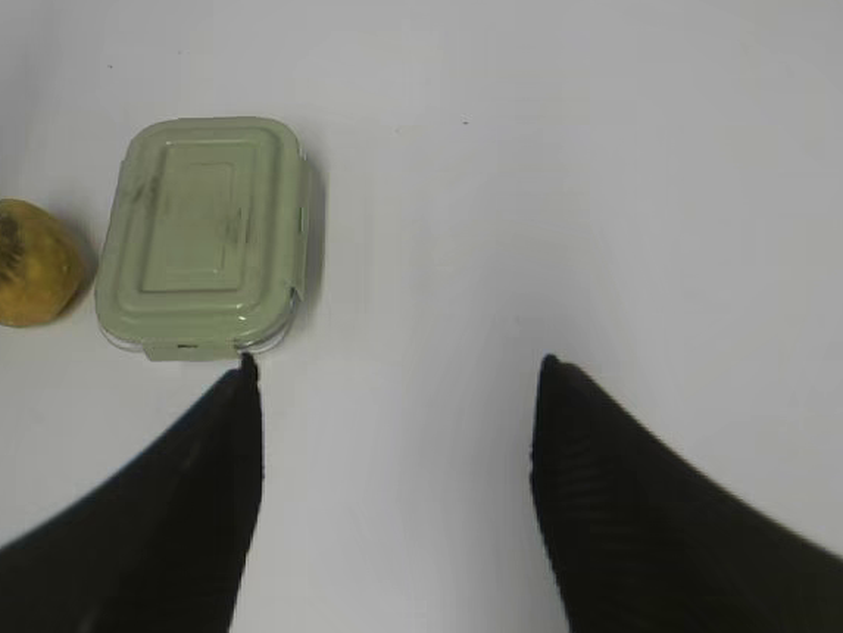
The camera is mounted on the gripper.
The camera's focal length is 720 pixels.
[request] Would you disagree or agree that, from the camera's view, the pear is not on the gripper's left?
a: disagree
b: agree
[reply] a
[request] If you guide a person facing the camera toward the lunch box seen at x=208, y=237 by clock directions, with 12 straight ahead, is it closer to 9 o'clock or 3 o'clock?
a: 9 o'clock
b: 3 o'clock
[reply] b
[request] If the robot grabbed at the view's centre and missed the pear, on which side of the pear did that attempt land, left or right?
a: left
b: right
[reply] b
